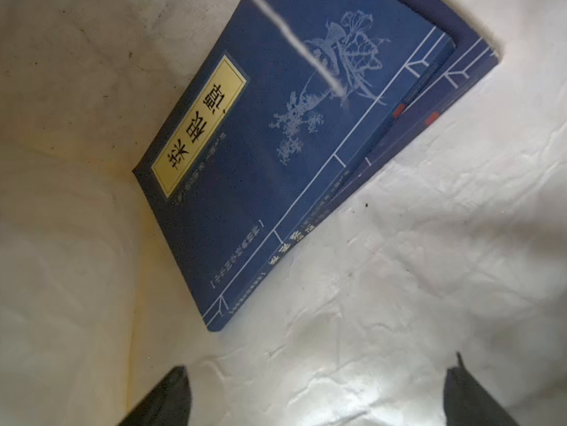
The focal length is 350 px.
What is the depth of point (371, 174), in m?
0.174
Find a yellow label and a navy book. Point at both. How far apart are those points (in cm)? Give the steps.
Yellow label: pixel (219, 94), depth ~ 21.3 cm
Navy book: pixel (260, 143), depth ~ 19.4 cm
Offset across the image ~ 4.2 cm
Depth offset = 21.3 - 19.4 = 1.9 cm
Straight-line distance = sqrt(offset across the image**2 + depth offset**2) = sqrt(4.2**2 + 1.9**2) = 4.6 cm
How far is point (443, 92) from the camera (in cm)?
15.0
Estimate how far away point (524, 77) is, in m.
0.144
